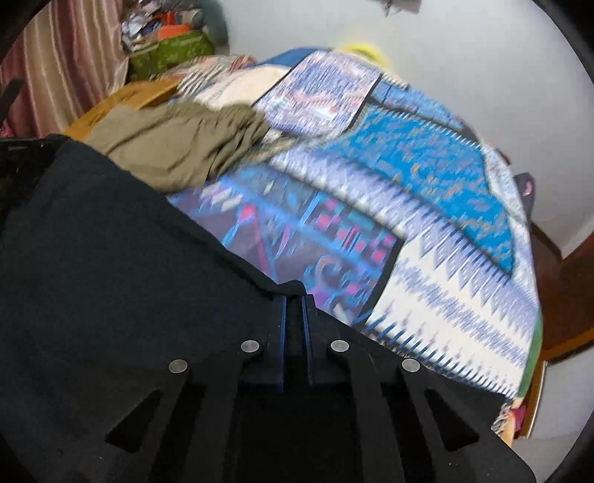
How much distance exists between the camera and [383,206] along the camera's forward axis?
0.176 meters

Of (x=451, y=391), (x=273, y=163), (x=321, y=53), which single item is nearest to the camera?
(x=451, y=391)

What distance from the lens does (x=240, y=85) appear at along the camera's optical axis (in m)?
0.380

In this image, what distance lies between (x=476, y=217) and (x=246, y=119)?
1.025 feet

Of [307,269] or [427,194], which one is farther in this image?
[427,194]

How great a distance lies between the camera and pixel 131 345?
11.6 cm

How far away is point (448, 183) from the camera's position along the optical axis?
0.691 ft

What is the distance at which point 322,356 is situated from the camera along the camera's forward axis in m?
0.075

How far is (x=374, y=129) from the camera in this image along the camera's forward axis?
310 mm

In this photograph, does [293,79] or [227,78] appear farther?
[227,78]

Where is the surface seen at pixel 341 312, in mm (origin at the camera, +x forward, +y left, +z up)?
(151, -35, -45)

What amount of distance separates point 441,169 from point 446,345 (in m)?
0.203

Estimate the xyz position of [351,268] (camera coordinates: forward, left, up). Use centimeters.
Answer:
(15.9, -4.4, -1.6)

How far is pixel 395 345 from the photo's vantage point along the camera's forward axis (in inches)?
5.71

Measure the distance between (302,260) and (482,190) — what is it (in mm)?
264

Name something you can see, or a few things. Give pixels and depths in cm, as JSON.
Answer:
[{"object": "colourful patchwork-print bedspread", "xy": [427, 178], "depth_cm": 20.7}]

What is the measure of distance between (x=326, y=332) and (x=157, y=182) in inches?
9.52

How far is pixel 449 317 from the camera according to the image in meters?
0.153
